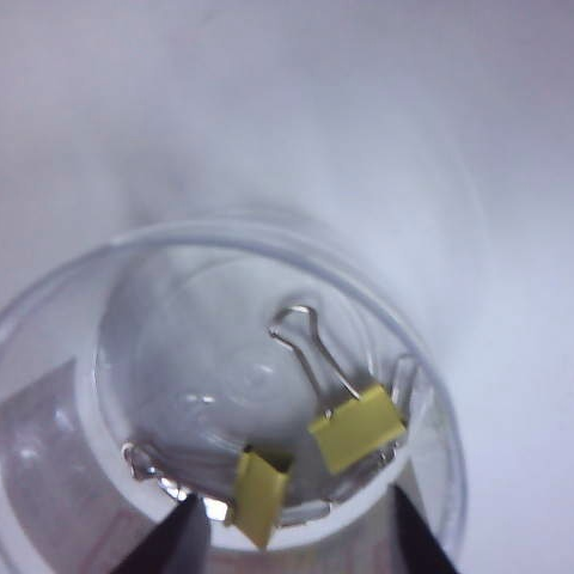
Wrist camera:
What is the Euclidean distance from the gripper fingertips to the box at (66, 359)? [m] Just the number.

0.097

